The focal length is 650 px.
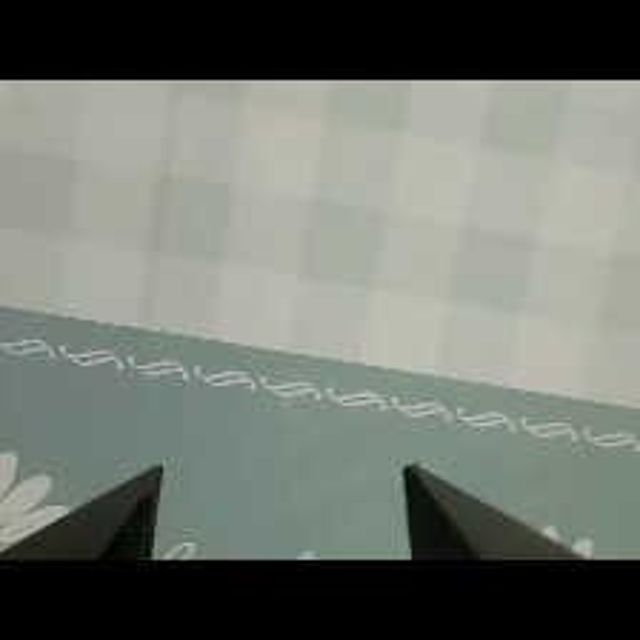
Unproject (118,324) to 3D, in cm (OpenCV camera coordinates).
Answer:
(-8.4, -1.7, 34.5)

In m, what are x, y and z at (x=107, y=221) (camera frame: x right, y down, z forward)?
(-0.088, -0.069, 0.336)

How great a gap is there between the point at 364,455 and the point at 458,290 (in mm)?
103

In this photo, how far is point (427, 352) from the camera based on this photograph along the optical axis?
1.153 ft

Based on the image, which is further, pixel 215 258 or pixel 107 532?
pixel 215 258

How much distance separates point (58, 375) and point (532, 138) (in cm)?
27.6

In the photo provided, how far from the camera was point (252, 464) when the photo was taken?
1.176ft

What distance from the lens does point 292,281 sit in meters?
0.343

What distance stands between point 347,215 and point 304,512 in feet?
0.534

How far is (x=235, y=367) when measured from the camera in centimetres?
35.0

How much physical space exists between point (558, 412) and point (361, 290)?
128 millimetres

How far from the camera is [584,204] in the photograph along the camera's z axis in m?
0.342

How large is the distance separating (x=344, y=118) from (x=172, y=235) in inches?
4.15

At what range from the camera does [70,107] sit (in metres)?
0.327

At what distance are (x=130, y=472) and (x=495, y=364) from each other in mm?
207

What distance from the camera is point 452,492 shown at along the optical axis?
17.3cm

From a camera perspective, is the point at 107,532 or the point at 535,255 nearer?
the point at 107,532

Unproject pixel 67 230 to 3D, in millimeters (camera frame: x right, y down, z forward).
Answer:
(-108, -65, 336)

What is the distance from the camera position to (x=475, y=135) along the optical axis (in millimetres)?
335

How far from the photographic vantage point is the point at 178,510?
36.1cm
